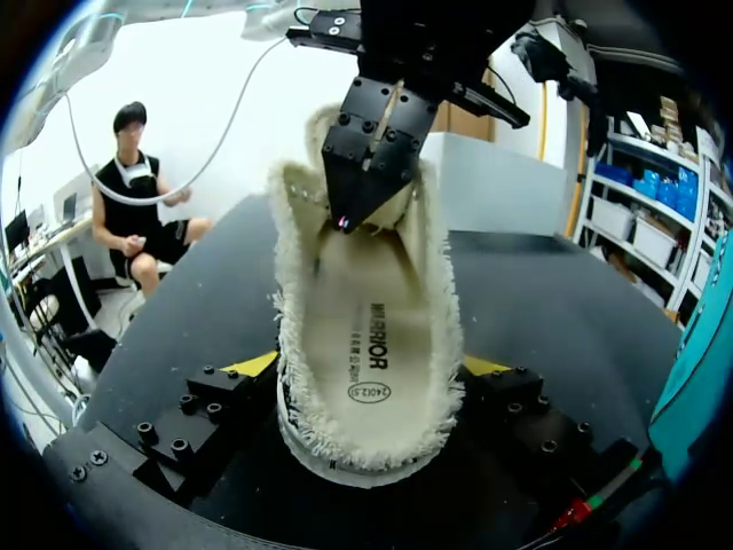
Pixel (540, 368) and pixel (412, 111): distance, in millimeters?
171 mm or so.
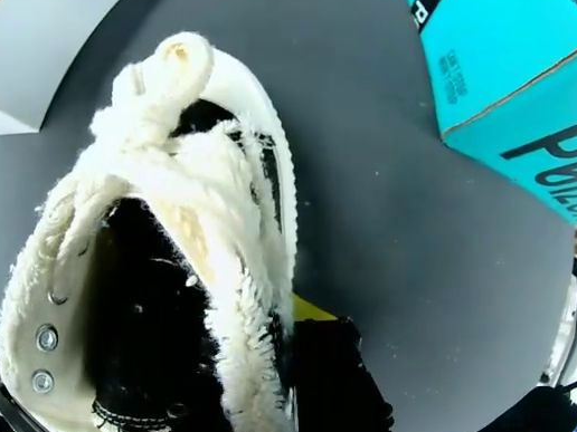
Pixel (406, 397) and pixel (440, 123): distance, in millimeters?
217 mm or so.
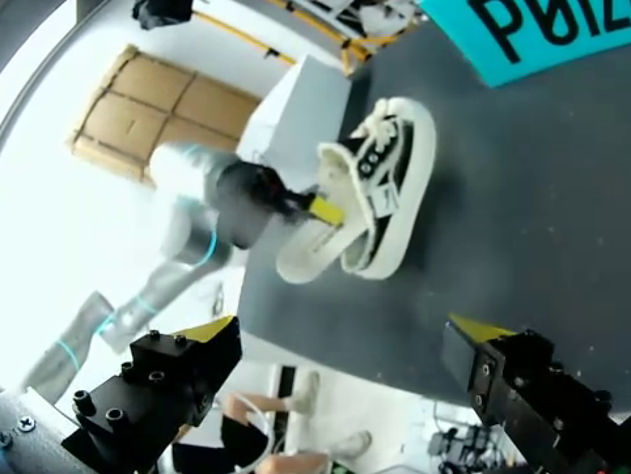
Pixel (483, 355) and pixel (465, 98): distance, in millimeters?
355 mm or so.
